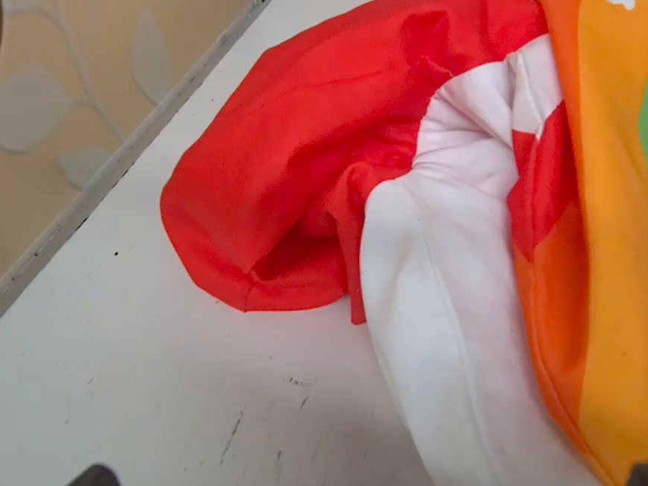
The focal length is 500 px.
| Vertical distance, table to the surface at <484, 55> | 0.084 m |
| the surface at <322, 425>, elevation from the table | 0.000 m |
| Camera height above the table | 0.204 m |
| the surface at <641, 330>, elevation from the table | 0.060 m |
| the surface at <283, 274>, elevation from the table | 0.038 m |
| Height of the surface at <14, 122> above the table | 0.031 m |
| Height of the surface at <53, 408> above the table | 0.000 m |
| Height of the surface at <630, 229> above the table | 0.071 m |
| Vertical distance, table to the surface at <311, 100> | 0.087 m |
